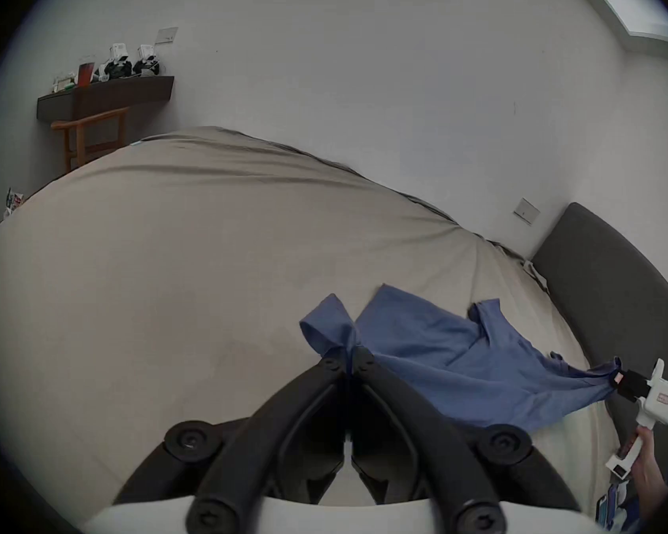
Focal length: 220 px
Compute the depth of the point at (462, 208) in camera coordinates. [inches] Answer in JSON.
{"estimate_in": 37.5}
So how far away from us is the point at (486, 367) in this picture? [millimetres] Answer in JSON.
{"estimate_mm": 318}
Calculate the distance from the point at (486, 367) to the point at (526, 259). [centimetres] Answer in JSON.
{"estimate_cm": 115.9}
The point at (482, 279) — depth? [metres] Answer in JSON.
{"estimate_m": 0.612}
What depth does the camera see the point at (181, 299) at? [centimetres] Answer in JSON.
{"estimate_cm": 25.3}
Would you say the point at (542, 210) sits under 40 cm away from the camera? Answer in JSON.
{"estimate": false}
